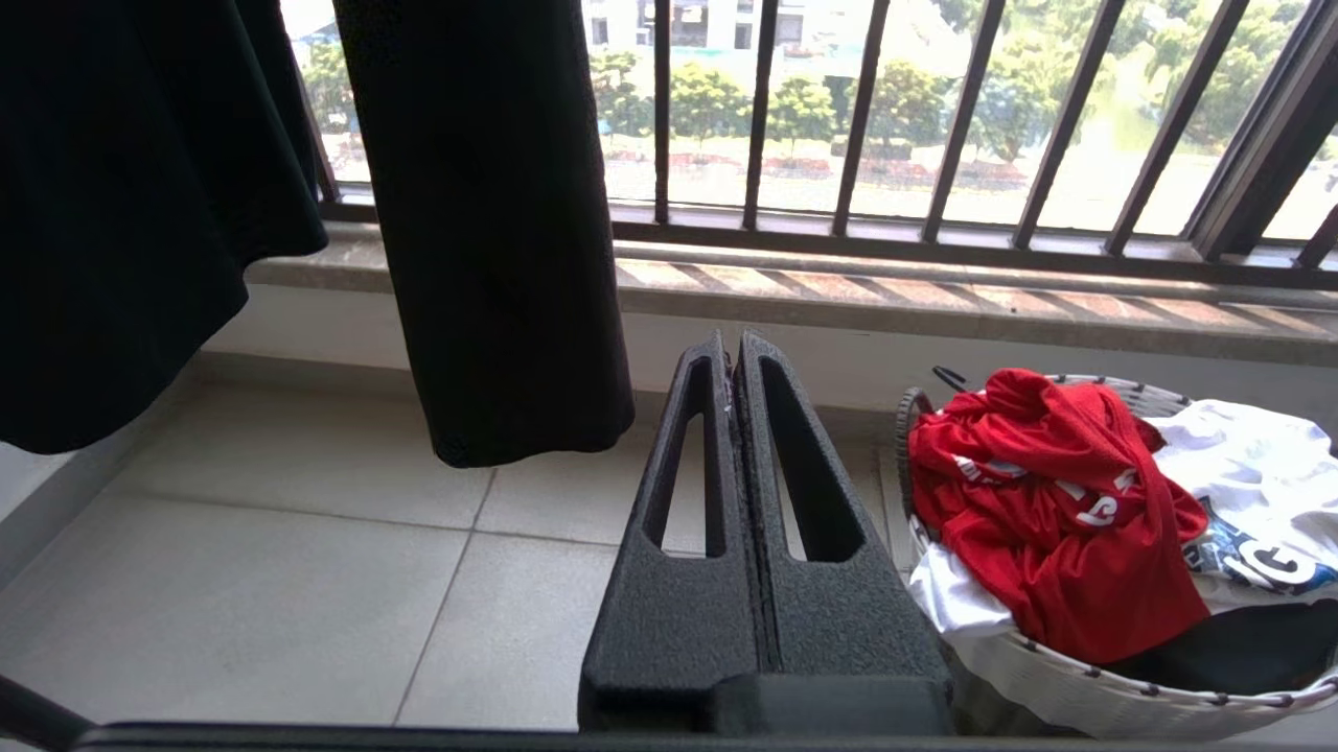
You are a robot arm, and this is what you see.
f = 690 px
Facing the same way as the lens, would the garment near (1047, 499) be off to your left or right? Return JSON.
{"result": "right"}
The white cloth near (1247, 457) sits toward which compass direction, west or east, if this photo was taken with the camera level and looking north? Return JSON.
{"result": "east"}
